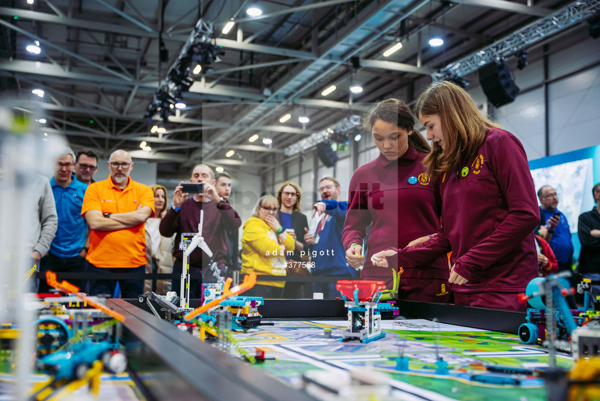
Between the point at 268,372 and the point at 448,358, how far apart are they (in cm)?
38

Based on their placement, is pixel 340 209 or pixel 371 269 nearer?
pixel 371 269

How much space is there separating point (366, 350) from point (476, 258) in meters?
0.64

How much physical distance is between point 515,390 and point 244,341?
70 cm

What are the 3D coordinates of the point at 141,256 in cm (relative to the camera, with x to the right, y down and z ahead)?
(-114, 40, 359)

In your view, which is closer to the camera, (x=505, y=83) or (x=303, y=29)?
(x=505, y=83)

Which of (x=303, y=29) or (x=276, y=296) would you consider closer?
(x=276, y=296)

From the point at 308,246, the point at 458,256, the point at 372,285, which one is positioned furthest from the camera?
the point at 308,246

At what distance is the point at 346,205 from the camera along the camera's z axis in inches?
111

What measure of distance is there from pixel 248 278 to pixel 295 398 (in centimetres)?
78

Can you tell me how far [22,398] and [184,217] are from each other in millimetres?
2909

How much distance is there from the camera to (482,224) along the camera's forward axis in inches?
68.2

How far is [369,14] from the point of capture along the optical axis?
21.6 feet

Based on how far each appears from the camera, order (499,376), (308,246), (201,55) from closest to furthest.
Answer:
(499,376) → (308,246) → (201,55)

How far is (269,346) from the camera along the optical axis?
116cm

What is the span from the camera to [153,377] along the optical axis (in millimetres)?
717

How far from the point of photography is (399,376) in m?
0.82

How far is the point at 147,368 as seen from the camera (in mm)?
760

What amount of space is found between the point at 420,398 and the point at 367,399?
0.72ft

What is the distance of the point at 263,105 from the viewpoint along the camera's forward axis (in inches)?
110

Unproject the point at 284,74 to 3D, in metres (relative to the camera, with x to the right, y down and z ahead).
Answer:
(-0.30, -2.47, 9.83)

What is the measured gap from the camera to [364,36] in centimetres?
736

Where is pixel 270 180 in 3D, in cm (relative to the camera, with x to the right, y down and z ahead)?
(-17, -12, 294)
